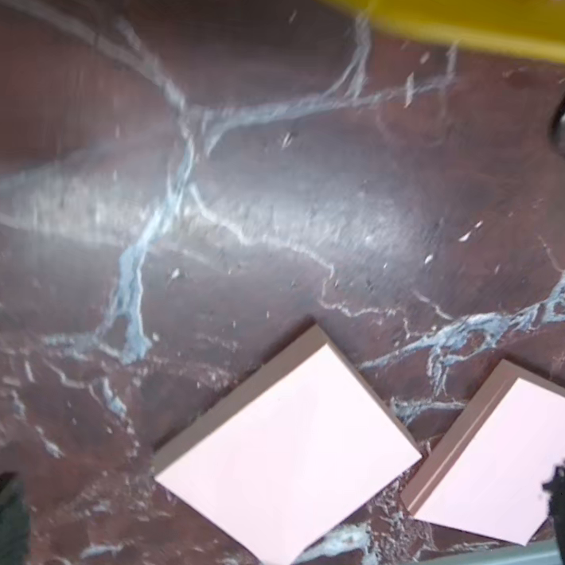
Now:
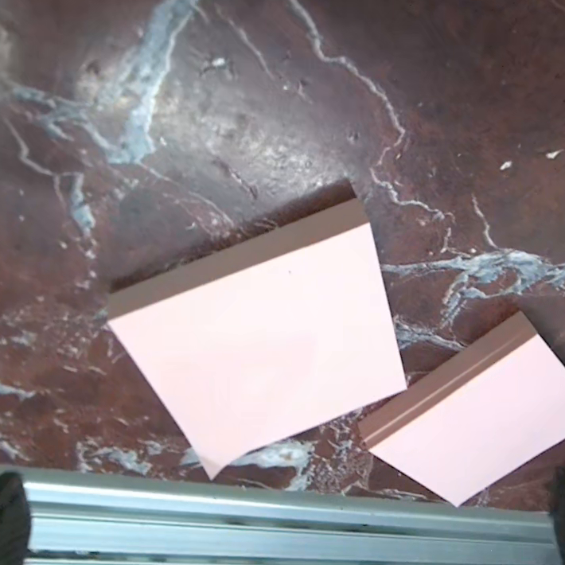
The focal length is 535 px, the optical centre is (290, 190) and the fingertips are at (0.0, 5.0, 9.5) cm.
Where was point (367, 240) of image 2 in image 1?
[331, 355]
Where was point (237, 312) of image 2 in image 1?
[252, 440]
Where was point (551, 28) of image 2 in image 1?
[415, 158]
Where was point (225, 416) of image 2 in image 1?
[279, 522]
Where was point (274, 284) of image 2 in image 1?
[271, 411]
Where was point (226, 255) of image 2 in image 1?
[230, 398]
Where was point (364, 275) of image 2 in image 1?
[340, 381]
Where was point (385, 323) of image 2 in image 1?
[374, 411]
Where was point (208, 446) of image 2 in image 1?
[268, 552]
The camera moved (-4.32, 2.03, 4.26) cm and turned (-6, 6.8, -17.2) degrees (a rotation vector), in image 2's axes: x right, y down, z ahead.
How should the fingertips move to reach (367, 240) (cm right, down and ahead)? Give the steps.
In image 1: (331, 355)
Lens distortion: small
With the camera's turn undone = (331, 355) rotated by (6, -6.8, 17.2) degrees = (227, 292)
Disparity in x = 227 - 367 = -140 px
Pixels from centre = 227 - 290 = -63 px
Depth = (focal length * move right - pixels from centre * move ahead) / disparity = (535 * (-4.32) - (-63) * 4.26) / (-140) = (-2311.2 - (-268.38)) / (-140) = -2042.82 / (-140) = 14.6 cm
Right of the camera = (x - centre x) * depth / focal length = (367 - 290) * 14.6 / 535 = 2.1 cm
Down from the camera = (y - centre y) * depth / focal length = (240 - 190) * 14.6 / 535 = 1.4 cm
Offset = (right, down, depth) - fingertips = (2.1, 1.4, 14.6) - (0.0, 5.0, 9.5) = (2.1, -3.6, 5.1) cm
Would closing now pinch that exact spot? no
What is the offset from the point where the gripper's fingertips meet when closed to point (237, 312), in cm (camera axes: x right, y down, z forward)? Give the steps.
In image 1: (252, 440)
Lens distortion: small
With the camera's turn undone = (252, 440) rotated by (6, -6.8, 17.2) degrees = (128, 349)
Disparity in x = 128 - 237 = -109 px
Pixels from centre = 128 - 290 = -162 px
Depth = (focal length * move right - pixels from centre * move ahead) / disparity = (535 * (-4.32) - (-162) * 4.26) / (-109) = (-2311.2 - (-690.12)) / (-109) = -1621.08 / (-109) = 14.9 cm
Right of the camera: about -1.5 cm
Down from the camera: about 3.2 cm
Offset = (right, down, depth) - fingertips = (-1.5, 3.2, 14.9) - (0.0, 5.0, 9.5) = (-1.5, -1.8, 5.4) cm
Would closing now pinch that exact spot? no
